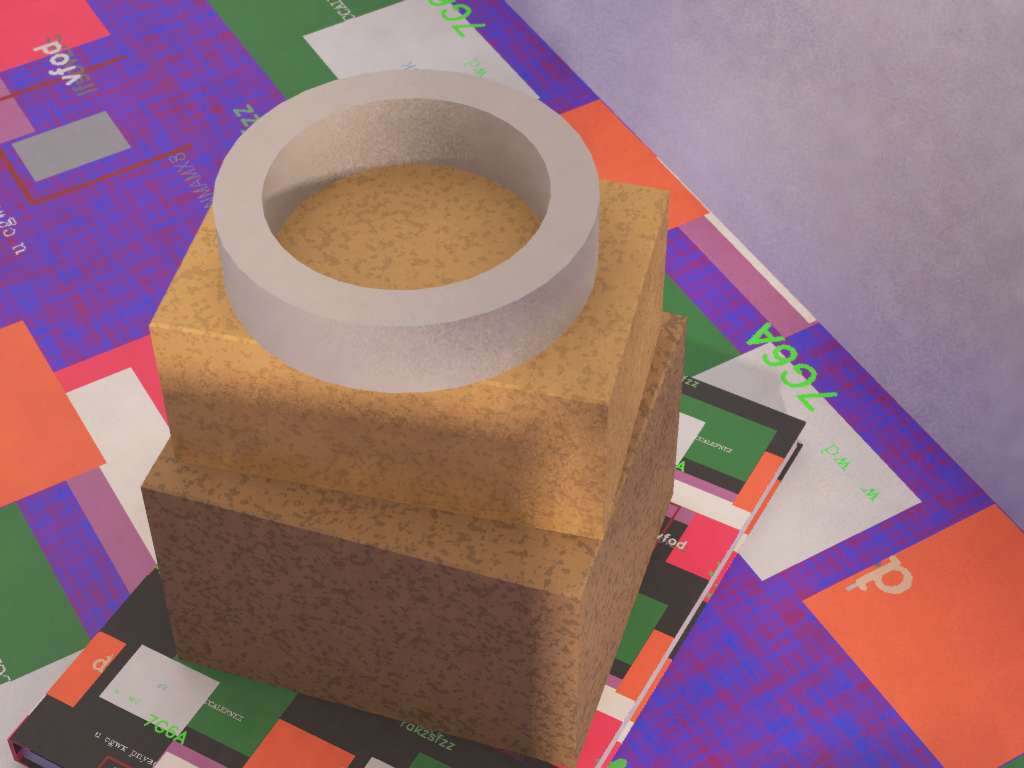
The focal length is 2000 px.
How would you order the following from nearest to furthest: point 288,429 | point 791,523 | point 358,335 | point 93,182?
point 358,335
point 288,429
point 791,523
point 93,182

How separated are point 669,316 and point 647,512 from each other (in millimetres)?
62

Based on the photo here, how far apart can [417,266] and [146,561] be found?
7.21 inches

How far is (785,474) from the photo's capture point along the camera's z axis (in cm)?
69.1

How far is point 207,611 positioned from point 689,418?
7.39 inches

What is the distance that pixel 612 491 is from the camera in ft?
1.802

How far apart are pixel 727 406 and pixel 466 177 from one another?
17.0cm

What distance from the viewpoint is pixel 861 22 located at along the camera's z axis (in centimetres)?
64.3

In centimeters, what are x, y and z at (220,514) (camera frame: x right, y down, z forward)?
(-8.2, 3.7, 56.0)

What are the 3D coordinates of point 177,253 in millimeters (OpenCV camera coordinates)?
(-129, -50, 770)

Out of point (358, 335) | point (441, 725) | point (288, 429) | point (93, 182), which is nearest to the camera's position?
point (358, 335)

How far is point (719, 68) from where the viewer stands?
0.735 metres

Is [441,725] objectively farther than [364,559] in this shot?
Yes

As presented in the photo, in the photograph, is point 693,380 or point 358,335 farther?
point 693,380

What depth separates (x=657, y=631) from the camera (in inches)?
24.82

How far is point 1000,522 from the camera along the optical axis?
0.676 metres

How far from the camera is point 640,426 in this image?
1.889ft

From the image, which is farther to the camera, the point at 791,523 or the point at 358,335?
the point at 791,523

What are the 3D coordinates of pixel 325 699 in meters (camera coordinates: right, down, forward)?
(-0.057, 0.097, 0.613)

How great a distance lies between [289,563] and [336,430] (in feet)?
0.161

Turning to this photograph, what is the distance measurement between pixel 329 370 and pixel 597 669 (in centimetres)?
14.2

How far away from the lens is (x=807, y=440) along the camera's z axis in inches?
27.63

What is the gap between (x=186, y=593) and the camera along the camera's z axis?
0.595m
